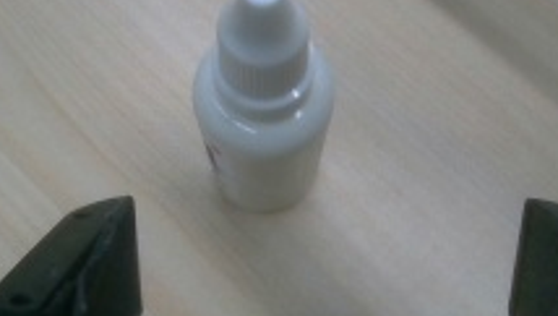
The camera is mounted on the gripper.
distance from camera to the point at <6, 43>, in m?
It's 0.180 metres away.
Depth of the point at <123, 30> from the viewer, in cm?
Maybe 18.2 centimetres.
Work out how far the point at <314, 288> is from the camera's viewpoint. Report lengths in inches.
6.1 inches from the camera.
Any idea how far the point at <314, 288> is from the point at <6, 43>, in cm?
It's about 12.2 centimetres.
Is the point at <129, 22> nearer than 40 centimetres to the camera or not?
yep
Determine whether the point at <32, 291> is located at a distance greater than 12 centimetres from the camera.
nope
